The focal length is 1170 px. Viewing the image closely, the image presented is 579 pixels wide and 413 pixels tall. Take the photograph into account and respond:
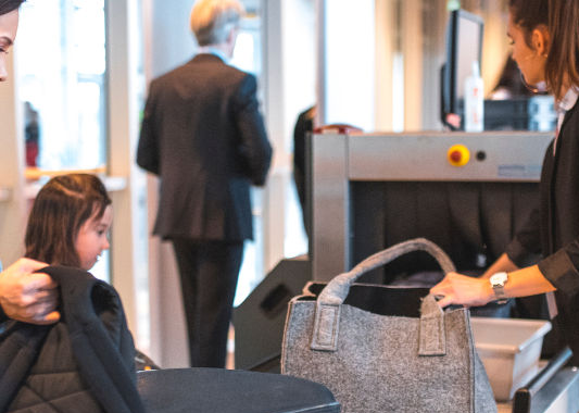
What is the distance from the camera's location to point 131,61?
5707 mm

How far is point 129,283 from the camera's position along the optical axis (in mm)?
5621

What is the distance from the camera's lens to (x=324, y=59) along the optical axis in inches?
163

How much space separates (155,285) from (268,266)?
9.53ft

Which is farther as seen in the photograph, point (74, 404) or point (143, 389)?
point (143, 389)

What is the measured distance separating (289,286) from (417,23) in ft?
35.4

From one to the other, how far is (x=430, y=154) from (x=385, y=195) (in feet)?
0.53

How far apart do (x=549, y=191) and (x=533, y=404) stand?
15.3 inches

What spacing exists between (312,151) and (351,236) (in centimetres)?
22

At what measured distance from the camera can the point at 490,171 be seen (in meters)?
2.71

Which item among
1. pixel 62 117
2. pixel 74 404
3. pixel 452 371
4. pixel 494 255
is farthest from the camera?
pixel 62 117

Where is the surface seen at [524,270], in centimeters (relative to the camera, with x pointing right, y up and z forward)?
(39, -11, 197)

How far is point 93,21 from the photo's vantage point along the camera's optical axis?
5709mm

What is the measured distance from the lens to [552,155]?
212 centimetres

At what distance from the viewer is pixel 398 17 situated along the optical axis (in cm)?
1305

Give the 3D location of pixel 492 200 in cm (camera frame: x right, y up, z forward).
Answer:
(47, 1, 277)

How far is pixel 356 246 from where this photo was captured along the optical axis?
2.83 m

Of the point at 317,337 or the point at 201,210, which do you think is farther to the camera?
the point at 201,210

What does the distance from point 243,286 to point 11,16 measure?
673cm

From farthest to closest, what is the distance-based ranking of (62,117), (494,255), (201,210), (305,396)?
(62,117) > (201,210) > (494,255) > (305,396)

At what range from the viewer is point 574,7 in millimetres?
2034

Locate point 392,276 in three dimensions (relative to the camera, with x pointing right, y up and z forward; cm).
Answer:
(24, -17, 278)

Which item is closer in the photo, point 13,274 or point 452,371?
point 13,274
